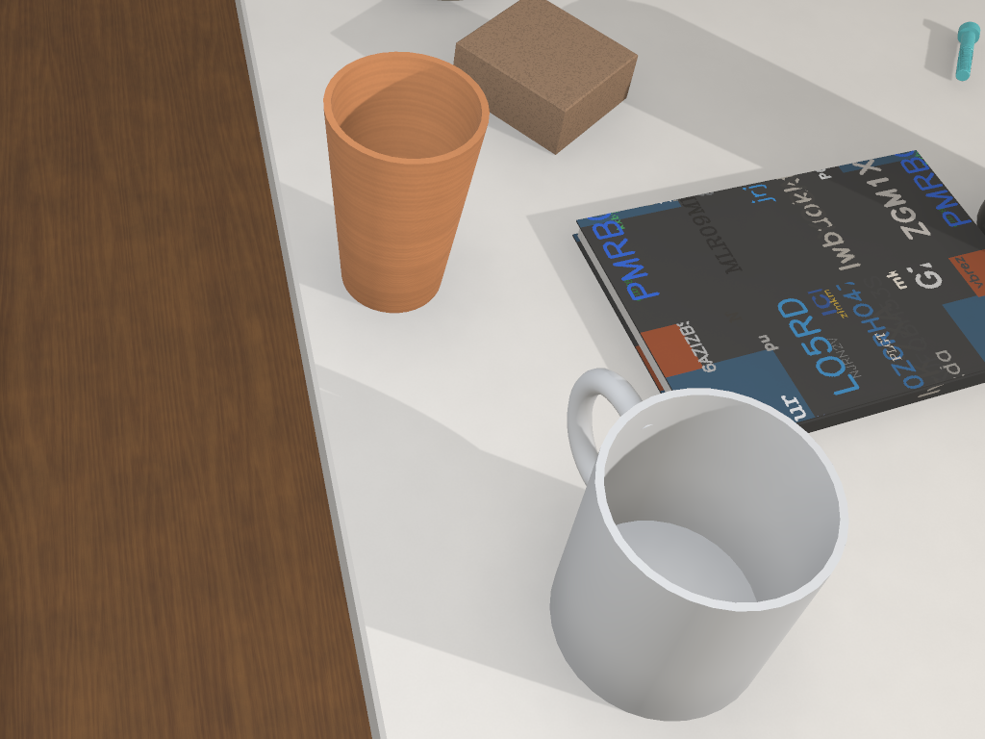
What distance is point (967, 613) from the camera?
1.640ft

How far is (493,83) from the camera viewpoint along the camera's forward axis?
2.064 ft

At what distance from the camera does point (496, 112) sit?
2.102 feet

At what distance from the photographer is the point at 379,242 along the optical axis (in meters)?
0.513

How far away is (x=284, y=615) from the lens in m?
1.398

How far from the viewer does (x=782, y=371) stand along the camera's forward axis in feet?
1.804

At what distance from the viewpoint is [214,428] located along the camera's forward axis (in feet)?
5.039

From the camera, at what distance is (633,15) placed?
28.00 inches

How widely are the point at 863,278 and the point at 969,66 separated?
198 mm

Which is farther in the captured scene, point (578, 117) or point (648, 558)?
point (578, 117)

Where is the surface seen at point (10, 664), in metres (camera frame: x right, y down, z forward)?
(-0.520, 0.318, 1.325)

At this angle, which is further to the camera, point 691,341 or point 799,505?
point 691,341

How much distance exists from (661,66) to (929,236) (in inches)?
6.93

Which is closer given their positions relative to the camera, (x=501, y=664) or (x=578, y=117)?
(x=501, y=664)

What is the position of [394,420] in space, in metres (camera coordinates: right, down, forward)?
(-0.041, 0.021, 0.522)

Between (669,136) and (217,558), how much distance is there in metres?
0.945

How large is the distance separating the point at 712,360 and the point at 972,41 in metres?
0.313

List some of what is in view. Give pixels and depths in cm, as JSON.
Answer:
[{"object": "cup", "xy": [394, 194], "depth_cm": 48.5}, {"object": "box", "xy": [545, 71], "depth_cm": 62.4}]
